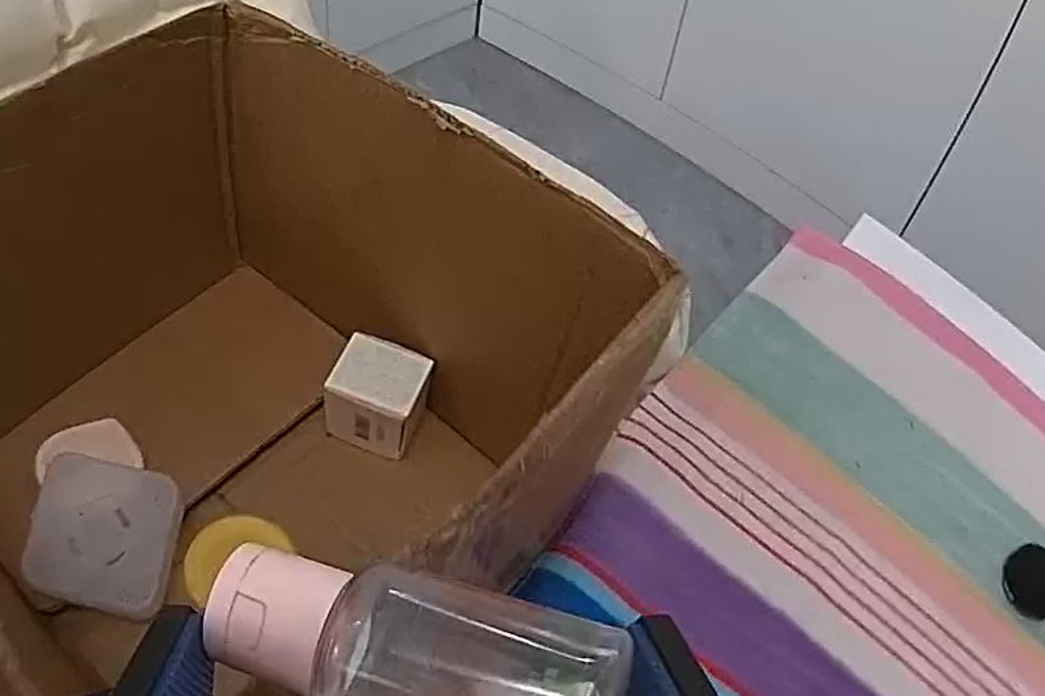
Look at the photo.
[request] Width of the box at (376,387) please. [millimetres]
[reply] 57 mm
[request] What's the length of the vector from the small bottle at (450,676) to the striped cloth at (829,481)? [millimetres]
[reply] 419 mm
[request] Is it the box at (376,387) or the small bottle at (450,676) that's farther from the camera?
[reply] the box
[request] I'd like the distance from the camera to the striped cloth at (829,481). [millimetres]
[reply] 446 mm
